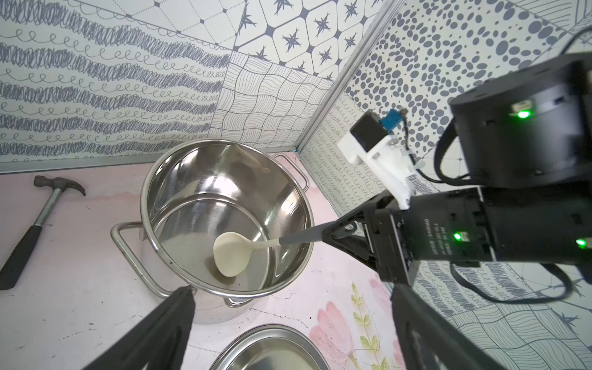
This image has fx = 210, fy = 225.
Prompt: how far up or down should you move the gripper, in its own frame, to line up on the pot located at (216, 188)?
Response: 14.0 cm down.

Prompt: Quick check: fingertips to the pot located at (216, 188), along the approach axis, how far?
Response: 35.1 cm.

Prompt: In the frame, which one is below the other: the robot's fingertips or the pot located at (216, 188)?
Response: The robot's fingertips.

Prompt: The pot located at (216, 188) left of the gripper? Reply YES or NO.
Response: YES.

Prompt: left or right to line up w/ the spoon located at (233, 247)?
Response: Left.

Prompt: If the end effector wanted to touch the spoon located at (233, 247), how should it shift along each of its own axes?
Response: 11.3 cm to the left; 20.0 cm down; 23.8 cm forward.

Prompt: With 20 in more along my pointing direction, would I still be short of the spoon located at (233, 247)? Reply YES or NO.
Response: NO.

